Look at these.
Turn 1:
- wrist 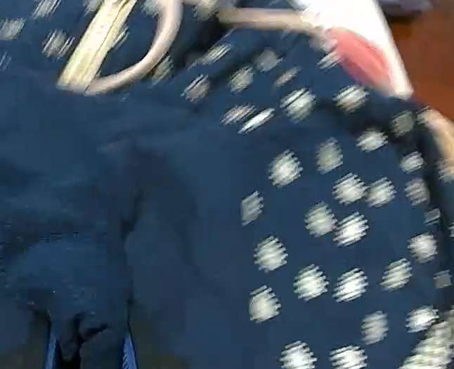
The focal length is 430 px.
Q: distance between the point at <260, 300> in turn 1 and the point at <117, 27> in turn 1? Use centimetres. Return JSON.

{"result_cm": 13.4}

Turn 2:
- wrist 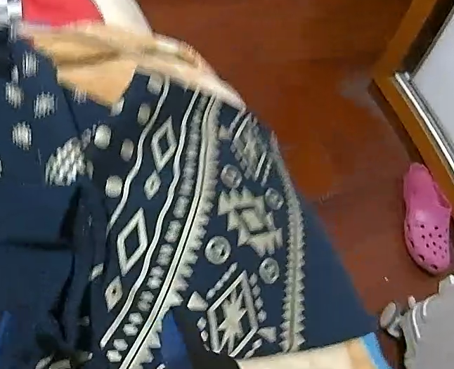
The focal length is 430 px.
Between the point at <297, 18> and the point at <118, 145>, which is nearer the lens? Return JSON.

{"result": "point at <118, 145>"}

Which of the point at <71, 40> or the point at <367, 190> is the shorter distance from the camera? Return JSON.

{"result": "point at <71, 40>"}

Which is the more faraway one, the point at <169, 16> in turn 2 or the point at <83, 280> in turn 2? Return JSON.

{"result": "point at <169, 16> in turn 2"}

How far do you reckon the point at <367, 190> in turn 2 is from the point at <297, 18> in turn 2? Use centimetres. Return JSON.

{"result_cm": 54.5}

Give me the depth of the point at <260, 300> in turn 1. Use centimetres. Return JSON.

{"result_cm": 16.2}

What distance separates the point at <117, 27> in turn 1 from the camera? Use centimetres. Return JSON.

{"result_cm": 18.8}

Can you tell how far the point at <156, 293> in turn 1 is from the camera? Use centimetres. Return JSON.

{"result_cm": 14.5}

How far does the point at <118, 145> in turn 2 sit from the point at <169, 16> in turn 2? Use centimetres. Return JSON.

{"result_cm": 94.6}

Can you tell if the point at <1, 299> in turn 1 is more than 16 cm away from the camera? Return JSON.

{"result": false}

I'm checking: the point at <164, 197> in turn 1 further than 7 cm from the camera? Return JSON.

{"result": true}

